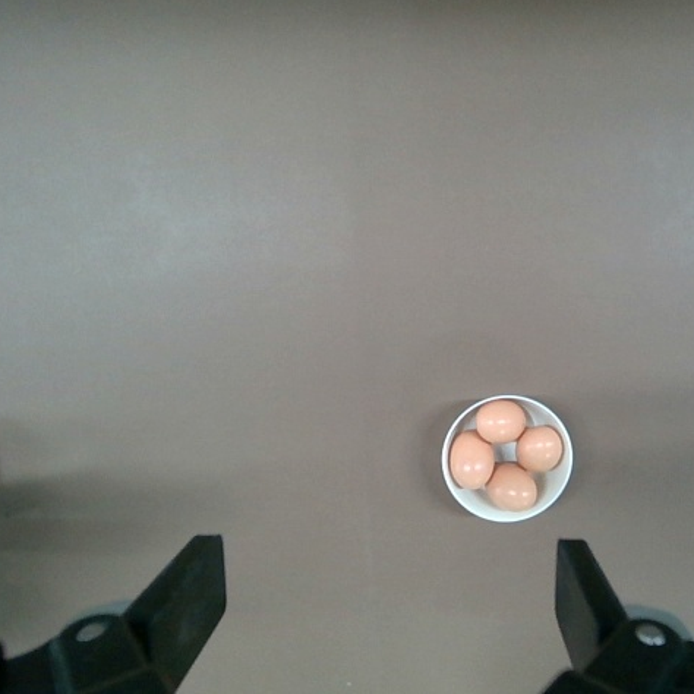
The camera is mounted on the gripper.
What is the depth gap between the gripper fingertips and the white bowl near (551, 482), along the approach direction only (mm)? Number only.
354
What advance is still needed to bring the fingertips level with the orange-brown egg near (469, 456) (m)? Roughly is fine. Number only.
0.34
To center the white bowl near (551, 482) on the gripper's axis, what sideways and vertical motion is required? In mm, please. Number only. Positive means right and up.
[125, -111]
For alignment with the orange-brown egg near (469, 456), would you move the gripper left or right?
right
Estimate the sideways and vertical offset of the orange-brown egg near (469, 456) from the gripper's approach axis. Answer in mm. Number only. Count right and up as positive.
[47, -81]
